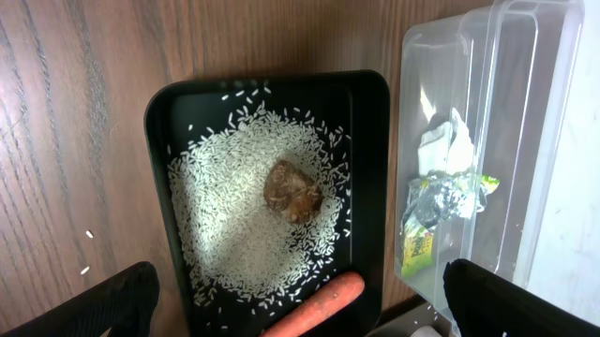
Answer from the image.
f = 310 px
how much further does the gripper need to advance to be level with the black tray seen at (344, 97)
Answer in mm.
207 millimeters.

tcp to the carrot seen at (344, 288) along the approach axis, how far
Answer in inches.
6.2 inches.

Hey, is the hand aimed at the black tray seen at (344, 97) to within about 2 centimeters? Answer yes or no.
No.

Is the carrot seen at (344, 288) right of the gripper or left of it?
Right.

